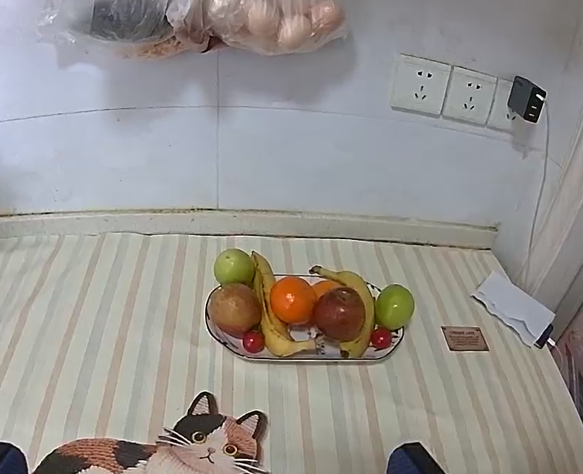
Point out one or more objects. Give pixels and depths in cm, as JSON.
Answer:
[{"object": "folded white cloth", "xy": [512, 306], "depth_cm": 70.0}, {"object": "red apple", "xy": [340, 313], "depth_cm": 52.6}, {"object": "oval plate", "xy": [352, 359], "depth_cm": 55.6}, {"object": "small brown card", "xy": [465, 339], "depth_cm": 64.8}, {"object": "brown fruit", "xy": [235, 310], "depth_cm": 54.5}]

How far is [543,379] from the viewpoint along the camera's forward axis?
60.2 centimetres

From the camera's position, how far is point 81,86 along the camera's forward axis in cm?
59.3

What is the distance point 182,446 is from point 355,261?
0.436m

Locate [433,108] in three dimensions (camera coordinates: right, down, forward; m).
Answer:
(0.238, -0.216, 0.685)

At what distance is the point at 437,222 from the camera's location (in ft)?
2.724

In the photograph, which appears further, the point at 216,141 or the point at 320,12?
the point at 216,141

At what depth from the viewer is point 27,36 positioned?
52.3 cm

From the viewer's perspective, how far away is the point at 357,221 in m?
0.797

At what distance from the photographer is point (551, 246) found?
2.361 ft

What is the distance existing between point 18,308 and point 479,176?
820mm

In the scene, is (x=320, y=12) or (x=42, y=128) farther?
(x=42, y=128)

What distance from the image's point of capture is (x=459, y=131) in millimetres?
717

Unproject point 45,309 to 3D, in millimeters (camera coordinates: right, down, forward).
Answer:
(-363, 100, 581)

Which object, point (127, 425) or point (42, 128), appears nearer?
point (127, 425)

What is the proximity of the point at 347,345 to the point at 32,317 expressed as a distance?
45.3 centimetres

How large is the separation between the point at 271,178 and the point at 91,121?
30.6cm

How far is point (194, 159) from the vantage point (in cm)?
70.2
